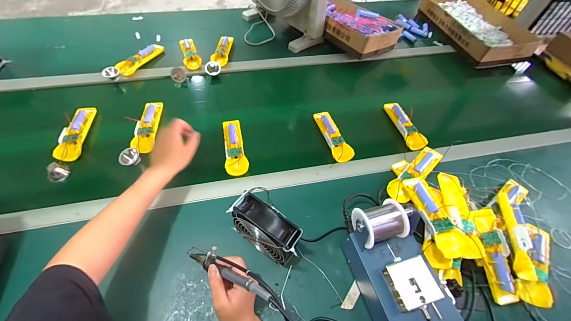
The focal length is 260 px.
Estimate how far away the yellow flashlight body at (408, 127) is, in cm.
71.0
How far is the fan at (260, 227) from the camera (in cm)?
46.5
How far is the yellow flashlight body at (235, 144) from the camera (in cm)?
63.5
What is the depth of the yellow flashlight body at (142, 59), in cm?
80.9
